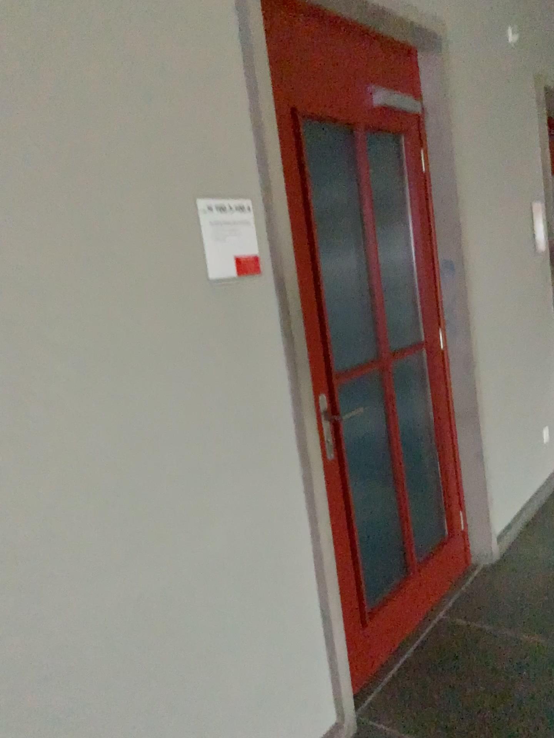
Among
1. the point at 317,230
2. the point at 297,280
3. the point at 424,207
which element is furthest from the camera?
the point at 424,207

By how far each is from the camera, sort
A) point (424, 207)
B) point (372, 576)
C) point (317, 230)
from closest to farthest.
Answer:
point (317, 230) → point (372, 576) → point (424, 207)

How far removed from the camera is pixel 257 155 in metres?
1.74

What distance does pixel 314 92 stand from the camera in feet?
6.83

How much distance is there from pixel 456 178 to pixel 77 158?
1965mm

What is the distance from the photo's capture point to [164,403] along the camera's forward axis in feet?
4.83

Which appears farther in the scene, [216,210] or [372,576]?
[372,576]

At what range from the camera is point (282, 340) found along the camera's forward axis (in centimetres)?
181

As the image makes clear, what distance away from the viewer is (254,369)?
1724 mm

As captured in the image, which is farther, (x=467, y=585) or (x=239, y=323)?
(x=467, y=585)

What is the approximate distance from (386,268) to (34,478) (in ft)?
5.46

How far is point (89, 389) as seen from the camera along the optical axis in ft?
4.31

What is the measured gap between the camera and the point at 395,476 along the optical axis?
2.64 meters

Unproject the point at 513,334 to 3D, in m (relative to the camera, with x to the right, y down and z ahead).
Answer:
(1.28, -0.14, 3.33)

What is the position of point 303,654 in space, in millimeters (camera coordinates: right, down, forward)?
(82, 885, 1860)

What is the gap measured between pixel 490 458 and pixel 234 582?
1957 millimetres

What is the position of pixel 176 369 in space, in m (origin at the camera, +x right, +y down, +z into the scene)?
(-0.24, 0.02, 1.50)

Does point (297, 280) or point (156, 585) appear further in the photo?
point (297, 280)

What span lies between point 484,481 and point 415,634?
920 mm

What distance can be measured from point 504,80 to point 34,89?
9.80 ft

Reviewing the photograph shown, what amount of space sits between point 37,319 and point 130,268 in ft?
0.86

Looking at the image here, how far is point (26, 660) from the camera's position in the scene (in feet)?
3.90

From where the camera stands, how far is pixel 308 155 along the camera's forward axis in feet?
6.68
